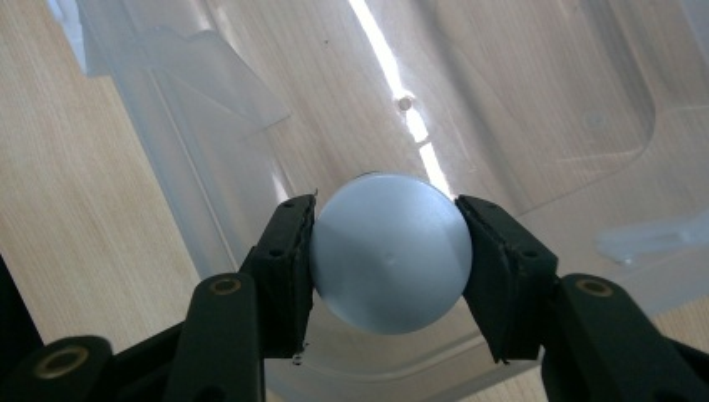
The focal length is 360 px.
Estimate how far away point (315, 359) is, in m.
0.182
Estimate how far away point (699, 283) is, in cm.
17.4
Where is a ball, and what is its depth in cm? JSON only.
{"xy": [388, 252], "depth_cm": 8.2}
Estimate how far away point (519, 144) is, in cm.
17.5
